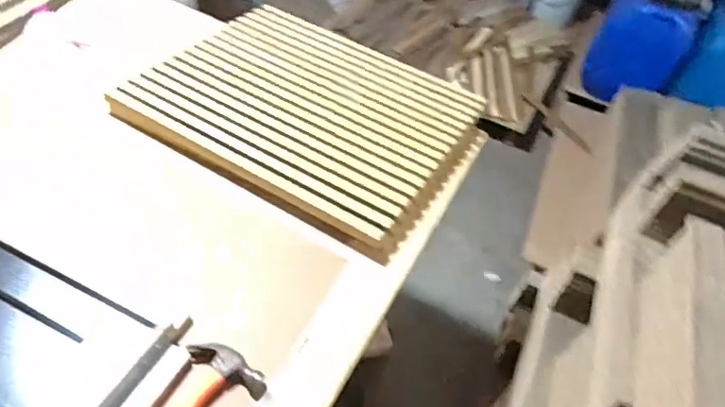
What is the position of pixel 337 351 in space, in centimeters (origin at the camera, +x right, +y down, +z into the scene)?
(-3.4, 19.7, 70.5)

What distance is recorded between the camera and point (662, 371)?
0.795 metres

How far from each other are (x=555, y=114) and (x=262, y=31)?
1.896 metres

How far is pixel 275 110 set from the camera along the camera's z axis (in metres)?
1.071

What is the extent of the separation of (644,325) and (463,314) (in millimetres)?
918

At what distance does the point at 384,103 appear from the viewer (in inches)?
45.30

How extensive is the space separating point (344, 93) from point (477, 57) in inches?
73.21

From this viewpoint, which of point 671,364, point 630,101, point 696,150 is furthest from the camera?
point 630,101

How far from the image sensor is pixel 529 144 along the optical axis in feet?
8.600

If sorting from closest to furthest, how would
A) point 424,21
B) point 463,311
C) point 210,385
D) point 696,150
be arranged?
1. point 210,385
2. point 696,150
3. point 463,311
4. point 424,21

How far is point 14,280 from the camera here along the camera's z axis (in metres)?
0.680

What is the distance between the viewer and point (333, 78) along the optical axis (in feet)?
3.908

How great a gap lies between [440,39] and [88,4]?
1.870 m

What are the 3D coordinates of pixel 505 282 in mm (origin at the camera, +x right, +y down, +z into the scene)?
(495, 280, 1911)

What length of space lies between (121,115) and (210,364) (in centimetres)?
56.6

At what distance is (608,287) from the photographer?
45.11 inches

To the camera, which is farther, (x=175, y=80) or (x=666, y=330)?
(x=175, y=80)

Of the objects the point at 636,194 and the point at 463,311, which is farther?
the point at 463,311

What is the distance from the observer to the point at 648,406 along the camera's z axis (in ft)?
2.587

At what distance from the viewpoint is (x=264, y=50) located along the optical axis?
3.972ft

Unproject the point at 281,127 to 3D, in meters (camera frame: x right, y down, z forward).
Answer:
(-0.158, -0.144, 1.040)

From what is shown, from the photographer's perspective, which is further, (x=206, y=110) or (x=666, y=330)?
(x=206, y=110)

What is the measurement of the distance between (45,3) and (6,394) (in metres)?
0.923
